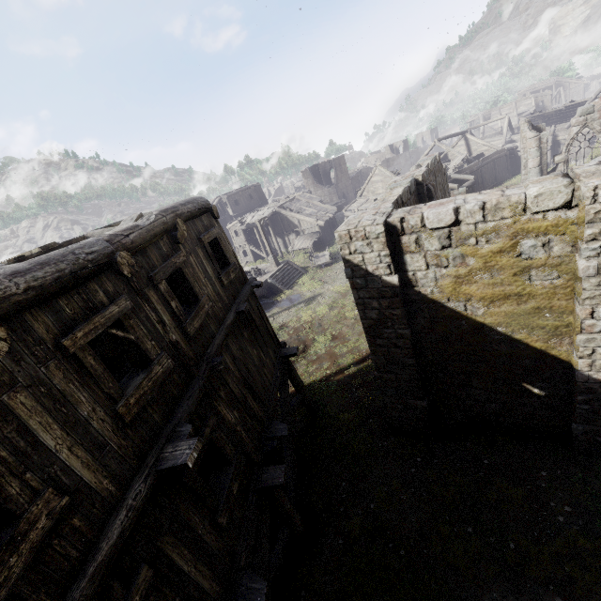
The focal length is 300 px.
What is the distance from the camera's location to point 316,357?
17.6m

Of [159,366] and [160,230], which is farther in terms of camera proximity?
[160,230]

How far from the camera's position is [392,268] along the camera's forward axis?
7406mm

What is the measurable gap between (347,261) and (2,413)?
269 inches

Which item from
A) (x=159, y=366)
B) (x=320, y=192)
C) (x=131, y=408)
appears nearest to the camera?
(x=131, y=408)

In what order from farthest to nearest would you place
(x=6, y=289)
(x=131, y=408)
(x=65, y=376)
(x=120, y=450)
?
(x=131, y=408) > (x=120, y=450) > (x=65, y=376) > (x=6, y=289)

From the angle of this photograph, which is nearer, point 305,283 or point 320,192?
point 305,283

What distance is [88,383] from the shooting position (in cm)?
385

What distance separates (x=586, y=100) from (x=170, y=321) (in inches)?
2146

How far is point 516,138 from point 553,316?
5033 centimetres

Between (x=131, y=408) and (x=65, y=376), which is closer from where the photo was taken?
(x=65, y=376)

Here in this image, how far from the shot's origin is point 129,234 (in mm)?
5285

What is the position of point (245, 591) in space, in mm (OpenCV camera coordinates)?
(-895, 4734, 4895)

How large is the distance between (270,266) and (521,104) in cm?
5203

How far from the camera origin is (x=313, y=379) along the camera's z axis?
51.1 feet

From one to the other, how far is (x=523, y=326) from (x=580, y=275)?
1666 millimetres

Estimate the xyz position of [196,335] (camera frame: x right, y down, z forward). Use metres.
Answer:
(-2.19, 0.74, 6.34)

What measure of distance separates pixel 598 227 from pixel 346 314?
15087 millimetres

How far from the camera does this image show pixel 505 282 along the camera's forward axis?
6551 mm

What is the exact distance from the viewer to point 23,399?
3131 mm

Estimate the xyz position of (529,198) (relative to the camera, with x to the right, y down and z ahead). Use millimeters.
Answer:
(4277, -1906, 5621)

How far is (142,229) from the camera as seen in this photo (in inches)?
221

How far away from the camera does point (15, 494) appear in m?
2.80
